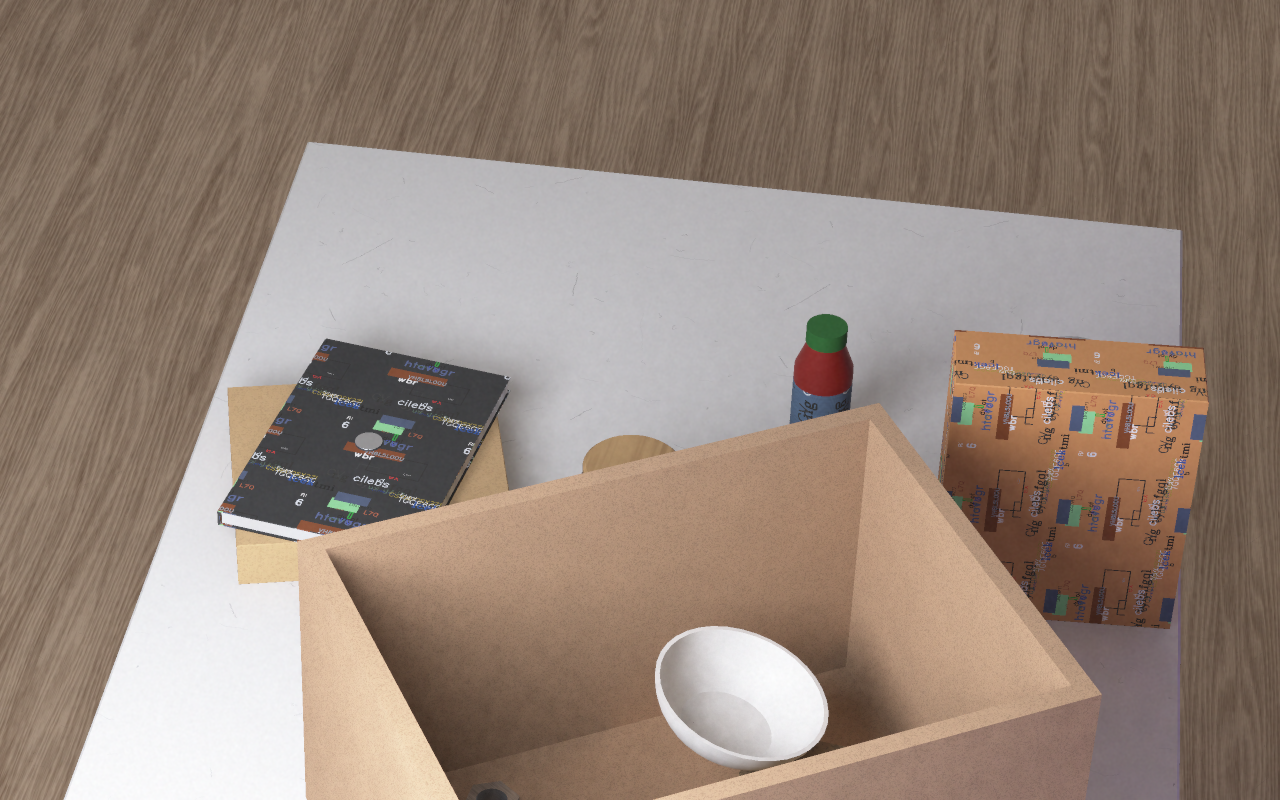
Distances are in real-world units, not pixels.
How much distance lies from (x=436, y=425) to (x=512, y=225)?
13.10 inches

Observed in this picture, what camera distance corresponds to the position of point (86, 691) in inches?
128.02

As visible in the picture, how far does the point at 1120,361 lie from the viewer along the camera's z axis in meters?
2.331

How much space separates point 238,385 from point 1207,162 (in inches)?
68.69

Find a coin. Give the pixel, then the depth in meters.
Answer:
[368, 441], 2.477 meters

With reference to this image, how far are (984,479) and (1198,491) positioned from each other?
1.243 m

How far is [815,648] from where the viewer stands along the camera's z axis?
7.720 ft

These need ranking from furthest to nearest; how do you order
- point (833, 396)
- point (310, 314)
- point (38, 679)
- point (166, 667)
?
point (38, 679) → point (310, 314) → point (833, 396) → point (166, 667)

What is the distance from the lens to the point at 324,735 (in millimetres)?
2171

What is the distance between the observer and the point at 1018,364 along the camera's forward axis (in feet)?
7.627

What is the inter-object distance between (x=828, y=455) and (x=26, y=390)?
1.565 m

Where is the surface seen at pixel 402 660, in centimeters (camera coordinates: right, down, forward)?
(-15.2, 16.7, 220.3)

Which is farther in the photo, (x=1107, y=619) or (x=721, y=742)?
(x=1107, y=619)

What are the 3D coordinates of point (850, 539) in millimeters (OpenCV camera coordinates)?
(141, 93, 2303)

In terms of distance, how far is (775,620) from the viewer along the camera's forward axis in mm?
2321

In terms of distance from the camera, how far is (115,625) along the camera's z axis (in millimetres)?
3327

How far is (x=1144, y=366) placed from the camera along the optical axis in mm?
2328

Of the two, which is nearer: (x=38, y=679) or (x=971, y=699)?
(x=971, y=699)

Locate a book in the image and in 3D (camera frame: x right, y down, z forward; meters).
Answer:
[349, 481], at (-0.206, 0.058, 2.443)
